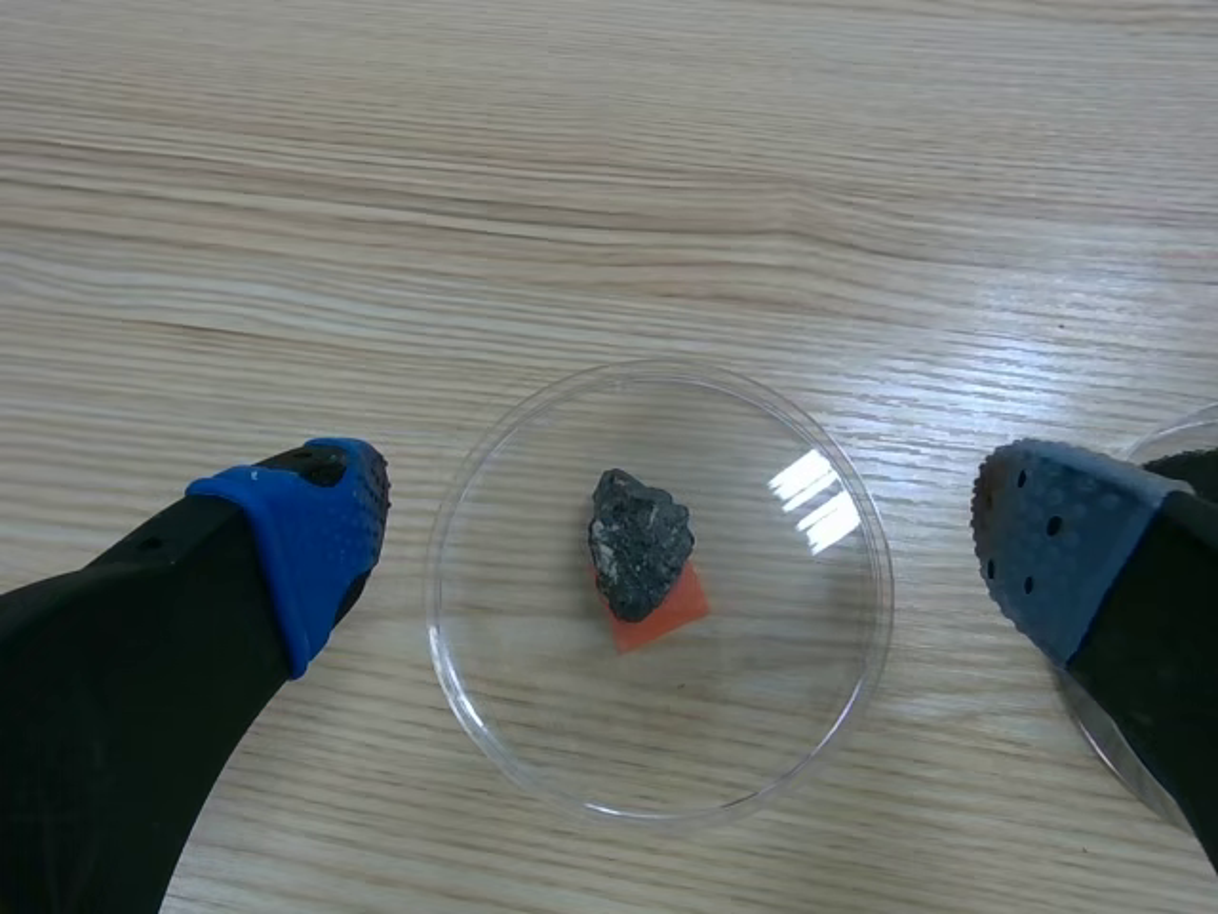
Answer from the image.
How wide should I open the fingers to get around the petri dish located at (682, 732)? About 100mm across.
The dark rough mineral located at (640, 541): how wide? The dark rough mineral located at (640, 541): about 21mm.
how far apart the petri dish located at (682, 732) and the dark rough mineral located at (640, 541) The distance is about 40mm.
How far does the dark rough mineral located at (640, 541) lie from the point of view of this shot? Approximately 151mm.
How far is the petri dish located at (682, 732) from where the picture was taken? About 153mm.
